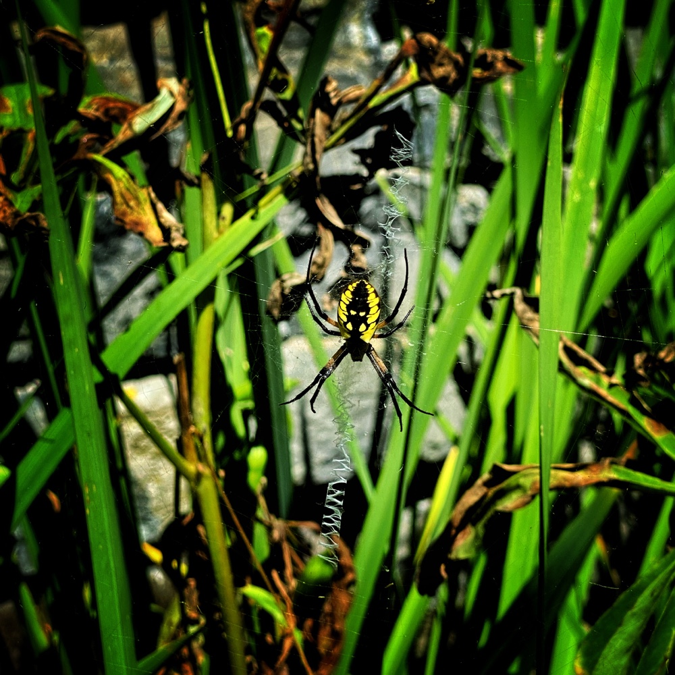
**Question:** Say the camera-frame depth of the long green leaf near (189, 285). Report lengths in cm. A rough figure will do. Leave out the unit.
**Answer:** 17

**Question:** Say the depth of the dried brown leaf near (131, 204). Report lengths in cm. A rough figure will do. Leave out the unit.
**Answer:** 17

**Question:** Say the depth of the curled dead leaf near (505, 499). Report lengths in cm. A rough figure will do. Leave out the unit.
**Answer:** 17

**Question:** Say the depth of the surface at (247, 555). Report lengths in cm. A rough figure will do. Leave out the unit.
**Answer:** 21

